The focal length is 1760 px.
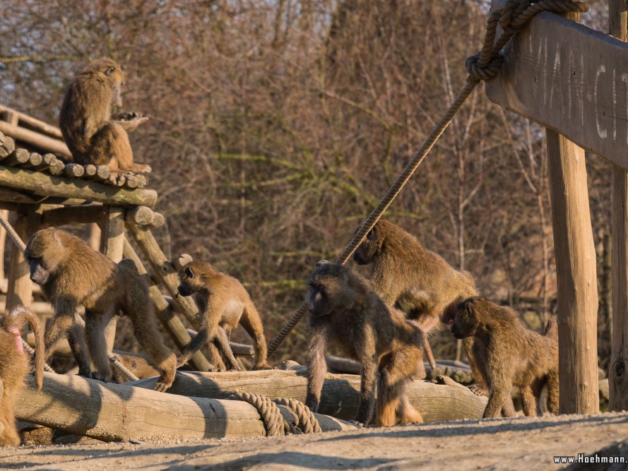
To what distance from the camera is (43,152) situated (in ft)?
71.8

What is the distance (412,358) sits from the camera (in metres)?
11.9

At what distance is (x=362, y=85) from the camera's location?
31.0 meters

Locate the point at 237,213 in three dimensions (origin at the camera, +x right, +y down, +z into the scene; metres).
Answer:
(-1.36, -0.39, 30.96)

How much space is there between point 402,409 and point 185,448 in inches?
149

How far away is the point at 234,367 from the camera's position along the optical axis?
15.3 m

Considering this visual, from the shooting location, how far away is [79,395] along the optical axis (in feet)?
35.4

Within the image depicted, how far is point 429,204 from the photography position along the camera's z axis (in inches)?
1175

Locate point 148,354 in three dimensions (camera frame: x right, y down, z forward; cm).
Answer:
(-121, 87, 1289)

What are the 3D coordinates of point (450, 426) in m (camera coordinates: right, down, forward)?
(0.62, 0.87, 7.95)

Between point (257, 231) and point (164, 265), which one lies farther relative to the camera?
point (257, 231)

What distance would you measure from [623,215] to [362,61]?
22169mm

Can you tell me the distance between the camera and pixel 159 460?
814cm

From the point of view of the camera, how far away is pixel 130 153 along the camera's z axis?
58.2 ft

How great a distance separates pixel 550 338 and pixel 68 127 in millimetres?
6641

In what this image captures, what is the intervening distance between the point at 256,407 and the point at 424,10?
20100mm

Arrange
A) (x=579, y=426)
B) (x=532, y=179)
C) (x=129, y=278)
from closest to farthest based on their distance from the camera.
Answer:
(x=579, y=426), (x=129, y=278), (x=532, y=179)

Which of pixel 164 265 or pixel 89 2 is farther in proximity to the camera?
pixel 89 2

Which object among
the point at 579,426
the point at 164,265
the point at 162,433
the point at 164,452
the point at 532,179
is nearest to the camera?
the point at 579,426

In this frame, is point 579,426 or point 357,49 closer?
point 579,426

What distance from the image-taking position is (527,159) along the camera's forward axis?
95.8 feet

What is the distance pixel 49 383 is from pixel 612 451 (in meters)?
5.62

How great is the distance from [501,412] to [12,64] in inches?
723
